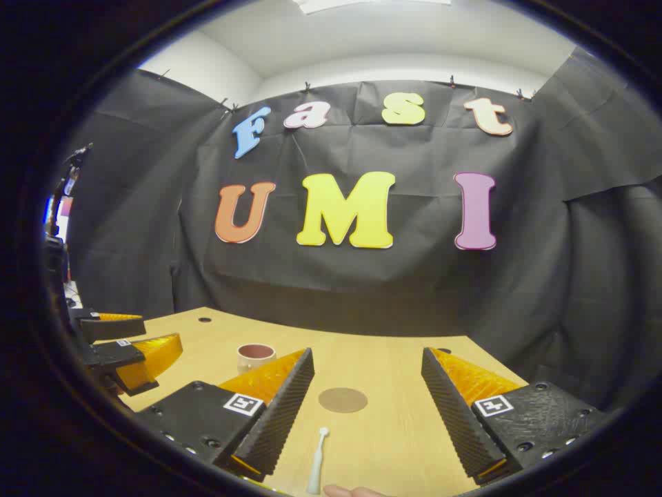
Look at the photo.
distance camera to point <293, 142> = 0.938 m
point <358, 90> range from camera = 0.895 m
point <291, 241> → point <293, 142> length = 0.543 m
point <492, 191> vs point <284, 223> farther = Point <284, 223>
